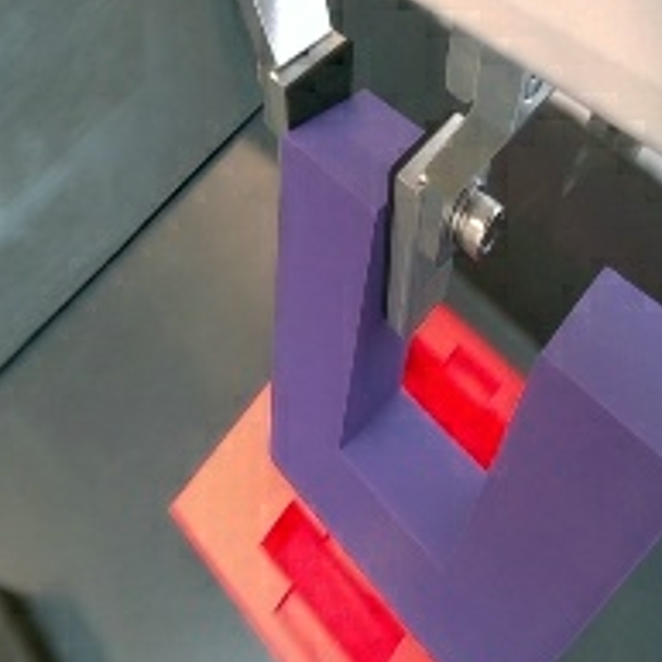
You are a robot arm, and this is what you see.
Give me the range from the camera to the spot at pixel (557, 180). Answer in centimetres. 41.0 centimetres
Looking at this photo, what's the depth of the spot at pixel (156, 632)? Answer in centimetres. 40.1 centimetres
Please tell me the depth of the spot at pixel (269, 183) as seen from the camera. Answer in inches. 22.3 inches
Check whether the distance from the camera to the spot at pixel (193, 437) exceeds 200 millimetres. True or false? true
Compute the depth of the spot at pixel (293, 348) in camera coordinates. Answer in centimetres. 16.2 centimetres
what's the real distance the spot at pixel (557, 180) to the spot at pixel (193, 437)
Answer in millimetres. 334 millimetres
